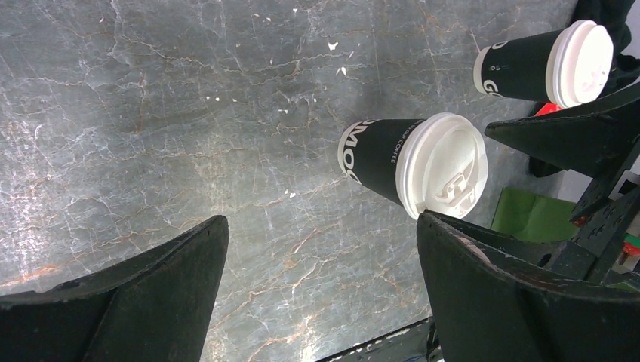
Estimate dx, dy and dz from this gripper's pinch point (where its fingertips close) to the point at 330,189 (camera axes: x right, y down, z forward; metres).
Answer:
(0.008, -0.011, 0.189)

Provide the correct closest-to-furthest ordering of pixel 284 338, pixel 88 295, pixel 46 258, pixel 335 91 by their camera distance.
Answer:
1. pixel 88 295
2. pixel 46 258
3. pixel 335 91
4. pixel 284 338

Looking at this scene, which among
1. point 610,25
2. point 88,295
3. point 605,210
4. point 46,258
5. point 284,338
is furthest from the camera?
point 610,25

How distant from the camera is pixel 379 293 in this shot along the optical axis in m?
0.42

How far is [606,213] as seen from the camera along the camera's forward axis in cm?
16.2

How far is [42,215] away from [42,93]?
0.256 feet

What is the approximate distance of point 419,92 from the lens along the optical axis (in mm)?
376

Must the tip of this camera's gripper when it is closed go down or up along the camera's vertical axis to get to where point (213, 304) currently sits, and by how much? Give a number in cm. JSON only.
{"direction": "down", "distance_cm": 3.0}

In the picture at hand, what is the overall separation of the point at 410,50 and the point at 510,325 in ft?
1.10

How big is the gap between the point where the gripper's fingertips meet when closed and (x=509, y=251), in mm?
104

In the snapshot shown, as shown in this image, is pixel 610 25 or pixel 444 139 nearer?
pixel 444 139

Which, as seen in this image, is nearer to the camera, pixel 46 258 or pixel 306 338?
pixel 46 258

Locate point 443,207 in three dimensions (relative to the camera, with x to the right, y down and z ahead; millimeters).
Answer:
(91, 19, 250)

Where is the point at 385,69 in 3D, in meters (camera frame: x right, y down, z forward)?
(0.063, -0.119, 0.341)

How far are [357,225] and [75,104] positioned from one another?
27.5cm

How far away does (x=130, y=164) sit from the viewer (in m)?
0.23

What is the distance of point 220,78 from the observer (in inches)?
9.96

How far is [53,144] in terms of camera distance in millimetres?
207

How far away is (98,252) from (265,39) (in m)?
0.21

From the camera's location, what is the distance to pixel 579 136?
0.21 meters

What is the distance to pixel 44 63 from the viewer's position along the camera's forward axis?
0.20 metres

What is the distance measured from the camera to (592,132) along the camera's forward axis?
199mm

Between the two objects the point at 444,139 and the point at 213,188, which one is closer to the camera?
the point at 444,139

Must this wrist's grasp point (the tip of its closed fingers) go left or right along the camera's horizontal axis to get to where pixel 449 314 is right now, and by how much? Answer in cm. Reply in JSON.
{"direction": "right", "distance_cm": 4.4}

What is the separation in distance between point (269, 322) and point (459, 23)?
402mm

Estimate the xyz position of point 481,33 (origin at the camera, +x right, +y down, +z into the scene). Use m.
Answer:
(0.199, -0.190, 0.413)

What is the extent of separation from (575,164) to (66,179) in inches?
13.71
